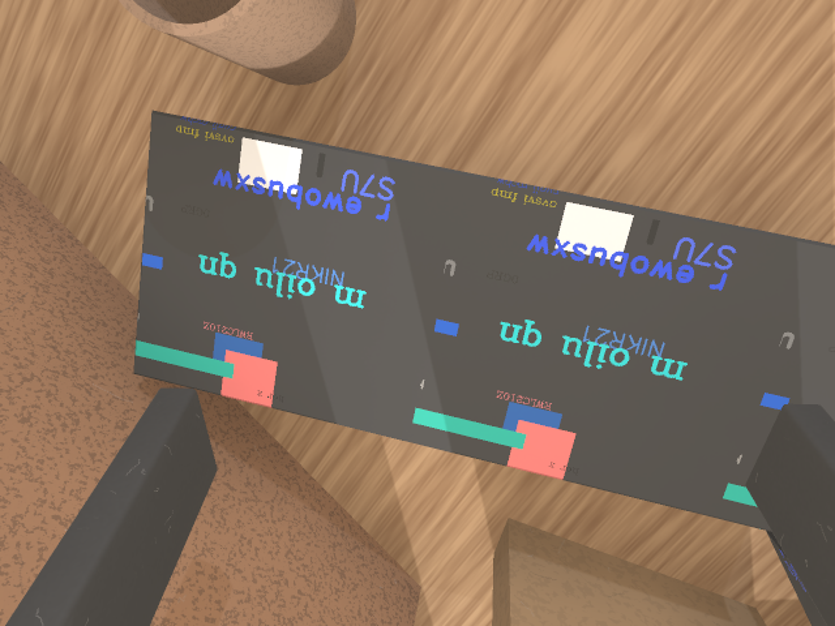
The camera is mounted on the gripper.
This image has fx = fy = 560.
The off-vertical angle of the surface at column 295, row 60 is 1°.
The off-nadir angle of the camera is 15°.
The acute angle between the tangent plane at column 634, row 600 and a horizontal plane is 90°.
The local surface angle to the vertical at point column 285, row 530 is 0°.
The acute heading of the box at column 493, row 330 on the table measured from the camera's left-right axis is 11°.
